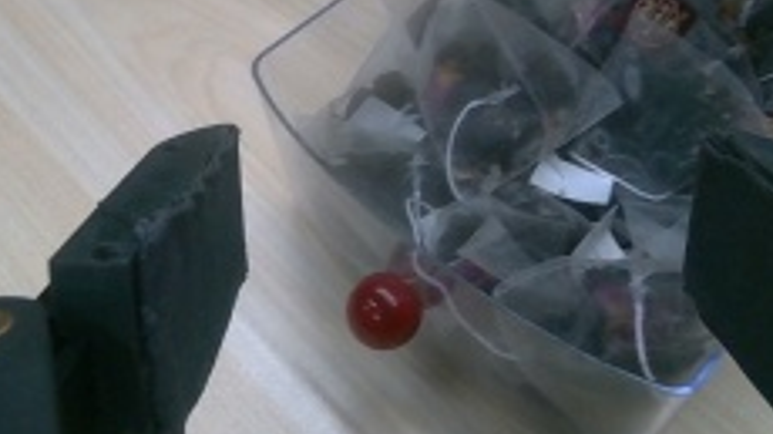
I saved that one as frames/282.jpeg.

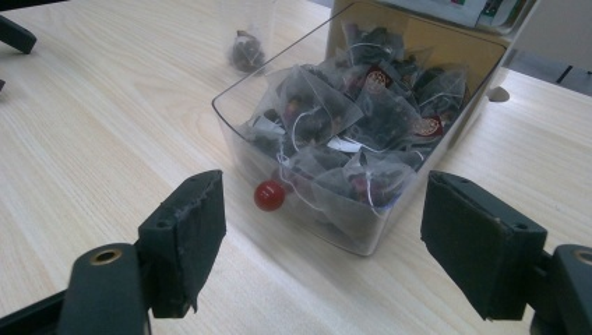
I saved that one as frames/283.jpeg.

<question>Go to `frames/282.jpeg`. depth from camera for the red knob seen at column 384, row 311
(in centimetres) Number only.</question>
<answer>16.3</answer>
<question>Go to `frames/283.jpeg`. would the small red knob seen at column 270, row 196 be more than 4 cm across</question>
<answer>no</answer>
